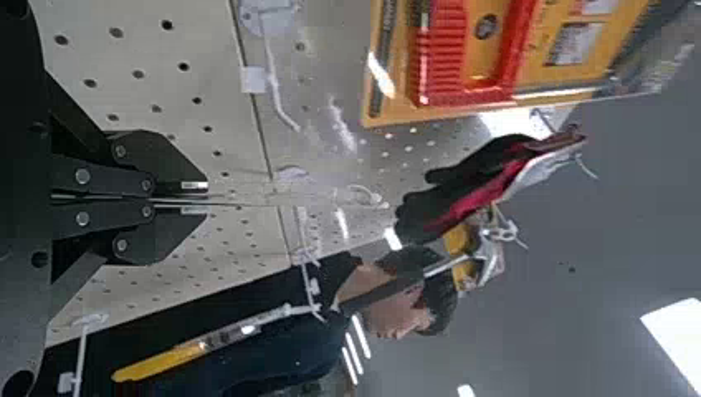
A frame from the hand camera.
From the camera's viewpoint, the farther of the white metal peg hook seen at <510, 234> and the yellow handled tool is the white metal peg hook.
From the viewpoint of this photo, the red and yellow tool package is 0.195 m away.
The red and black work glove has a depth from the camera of 0.344 m.
